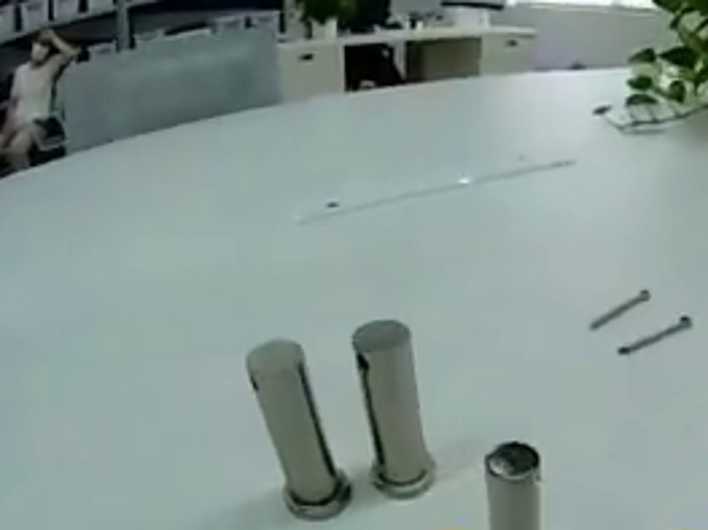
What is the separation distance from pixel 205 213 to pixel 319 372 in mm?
287

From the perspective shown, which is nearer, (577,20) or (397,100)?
(397,100)

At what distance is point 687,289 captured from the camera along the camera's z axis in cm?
29.8

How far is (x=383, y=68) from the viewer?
3808 millimetres

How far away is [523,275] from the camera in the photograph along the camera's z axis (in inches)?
13.40

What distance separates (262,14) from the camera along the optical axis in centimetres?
470.5

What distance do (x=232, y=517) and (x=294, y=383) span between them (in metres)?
0.069

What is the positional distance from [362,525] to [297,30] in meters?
3.527

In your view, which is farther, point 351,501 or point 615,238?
point 615,238

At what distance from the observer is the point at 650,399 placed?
0.221 m

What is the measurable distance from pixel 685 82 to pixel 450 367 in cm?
63.9

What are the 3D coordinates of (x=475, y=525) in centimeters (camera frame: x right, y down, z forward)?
(3.8, 9.1, 18.2)

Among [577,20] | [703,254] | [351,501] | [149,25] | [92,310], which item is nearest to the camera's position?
[351,501]

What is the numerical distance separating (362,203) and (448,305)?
0.631 ft

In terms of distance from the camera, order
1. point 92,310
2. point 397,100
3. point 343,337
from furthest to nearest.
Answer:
point 397,100 > point 92,310 > point 343,337

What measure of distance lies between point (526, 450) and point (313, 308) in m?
0.219

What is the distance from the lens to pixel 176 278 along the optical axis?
402mm

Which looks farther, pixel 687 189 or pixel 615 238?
pixel 687 189

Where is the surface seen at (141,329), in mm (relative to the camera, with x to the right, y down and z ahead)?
(-138, 37, 343)

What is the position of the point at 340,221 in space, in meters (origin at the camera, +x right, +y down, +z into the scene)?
(-0.011, -0.034, 0.457)

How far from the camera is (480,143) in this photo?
636 mm

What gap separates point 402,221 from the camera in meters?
0.442

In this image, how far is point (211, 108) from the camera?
1035 mm
